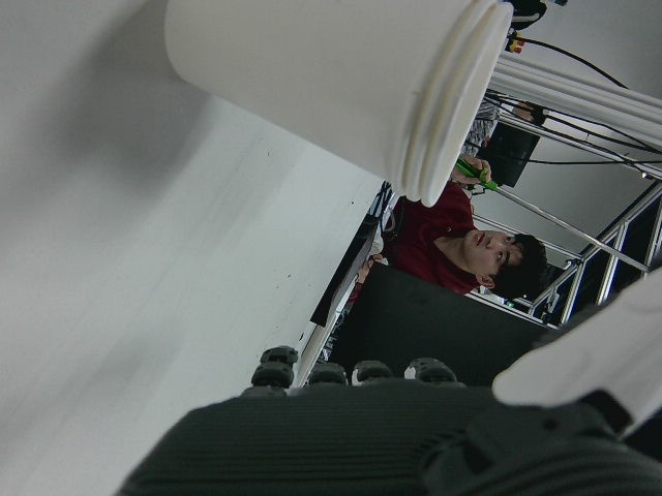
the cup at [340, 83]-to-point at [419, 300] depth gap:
638 mm
